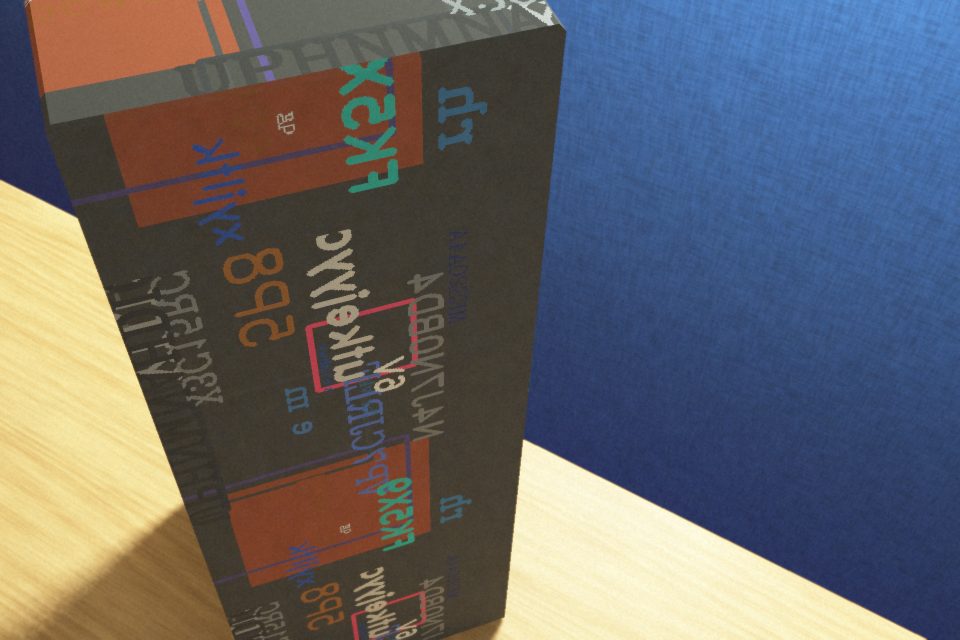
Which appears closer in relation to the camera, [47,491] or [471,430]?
[471,430]

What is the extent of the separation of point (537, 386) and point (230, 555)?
71.2 cm

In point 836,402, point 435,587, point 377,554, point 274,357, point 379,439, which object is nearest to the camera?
point 274,357

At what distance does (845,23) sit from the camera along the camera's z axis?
0.554 m

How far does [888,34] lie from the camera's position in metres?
0.546

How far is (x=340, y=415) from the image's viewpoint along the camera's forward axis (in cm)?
20.0

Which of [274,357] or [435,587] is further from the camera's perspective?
[435,587]

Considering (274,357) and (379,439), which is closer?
(274,357)

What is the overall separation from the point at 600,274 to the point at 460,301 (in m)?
0.607

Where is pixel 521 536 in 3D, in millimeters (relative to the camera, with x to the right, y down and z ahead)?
(13, 66, 319)

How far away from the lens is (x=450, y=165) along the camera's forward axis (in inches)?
6.37

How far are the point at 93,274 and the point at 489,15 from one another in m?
0.273

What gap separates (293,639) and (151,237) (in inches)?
5.72

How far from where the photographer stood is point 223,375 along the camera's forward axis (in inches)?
7.07

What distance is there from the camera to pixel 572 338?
856 mm

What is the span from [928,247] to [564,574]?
408 millimetres

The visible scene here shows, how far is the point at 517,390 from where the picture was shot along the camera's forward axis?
8.49 inches

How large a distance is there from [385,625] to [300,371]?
0.116m

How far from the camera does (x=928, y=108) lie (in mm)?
562

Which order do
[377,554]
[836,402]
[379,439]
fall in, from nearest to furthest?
[379,439]
[377,554]
[836,402]

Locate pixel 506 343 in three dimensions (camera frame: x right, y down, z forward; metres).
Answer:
(0.005, 0.004, 0.202)

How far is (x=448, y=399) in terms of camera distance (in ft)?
0.686

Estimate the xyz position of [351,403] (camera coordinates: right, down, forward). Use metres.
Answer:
(-0.024, 0.016, 0.199)
